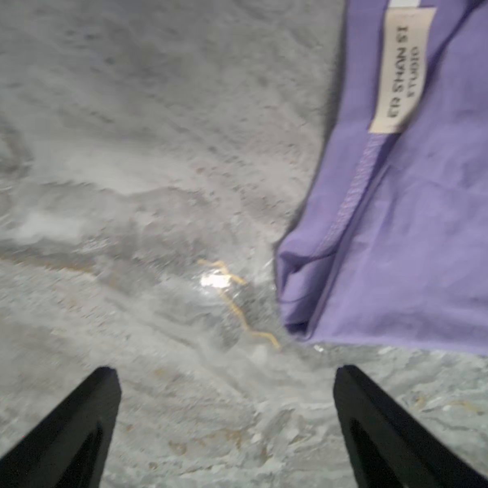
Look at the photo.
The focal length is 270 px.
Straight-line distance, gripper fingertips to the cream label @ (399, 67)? Approximately 12.8 cm.
